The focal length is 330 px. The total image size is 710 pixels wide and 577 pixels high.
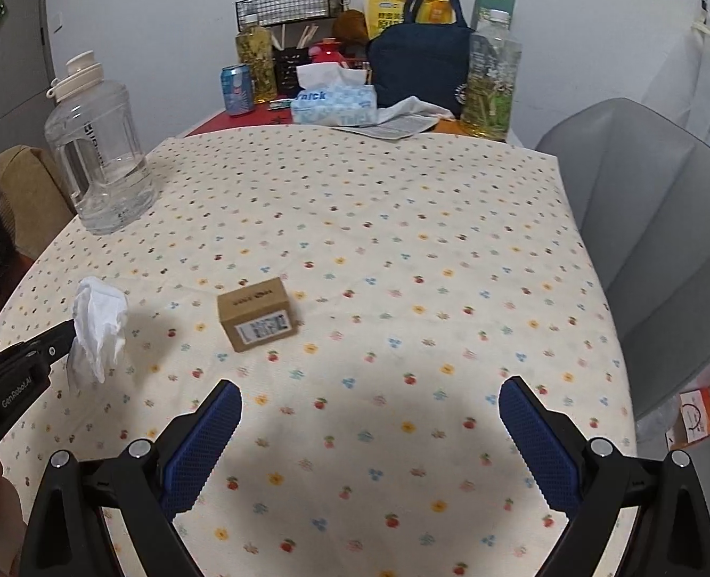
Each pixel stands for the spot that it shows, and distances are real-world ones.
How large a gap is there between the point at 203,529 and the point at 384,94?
650 millimetres

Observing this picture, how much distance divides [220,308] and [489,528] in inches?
8.07

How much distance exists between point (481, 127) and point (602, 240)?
0.295 metres

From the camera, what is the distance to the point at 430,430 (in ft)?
0.565

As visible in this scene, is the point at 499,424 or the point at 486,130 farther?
the point at 486,130

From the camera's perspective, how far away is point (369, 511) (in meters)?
0.141

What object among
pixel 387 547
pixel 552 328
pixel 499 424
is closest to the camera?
pixel 387 547

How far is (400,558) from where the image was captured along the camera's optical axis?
4.80 inches

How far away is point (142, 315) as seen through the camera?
0.767 ft

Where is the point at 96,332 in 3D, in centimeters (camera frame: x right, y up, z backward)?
(-15.4, -2.6, -14.8)

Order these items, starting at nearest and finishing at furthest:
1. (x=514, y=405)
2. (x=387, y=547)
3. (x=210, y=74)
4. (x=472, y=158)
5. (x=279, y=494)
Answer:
(x=514, y=405) → (x=387, y=547) → (x=279, y=494) → (x=472, y=158) → (x=210, y=74)

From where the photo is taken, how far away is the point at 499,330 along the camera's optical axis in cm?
21.8

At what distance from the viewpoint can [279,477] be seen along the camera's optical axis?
15.5 centimetres

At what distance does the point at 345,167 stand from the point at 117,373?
0.338 meters

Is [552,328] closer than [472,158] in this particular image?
Yes

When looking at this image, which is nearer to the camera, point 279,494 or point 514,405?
point 514,405

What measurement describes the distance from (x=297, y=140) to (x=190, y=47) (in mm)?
786

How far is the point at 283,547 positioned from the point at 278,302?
0.472 ft

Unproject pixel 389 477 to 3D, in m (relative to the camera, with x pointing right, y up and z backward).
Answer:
(0.018, -0.101, -0.154)

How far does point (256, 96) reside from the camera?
25.81 inches

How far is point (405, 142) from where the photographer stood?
0.437 meters

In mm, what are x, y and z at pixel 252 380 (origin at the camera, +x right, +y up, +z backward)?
(-66, -59, -196)

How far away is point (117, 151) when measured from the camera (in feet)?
0.930
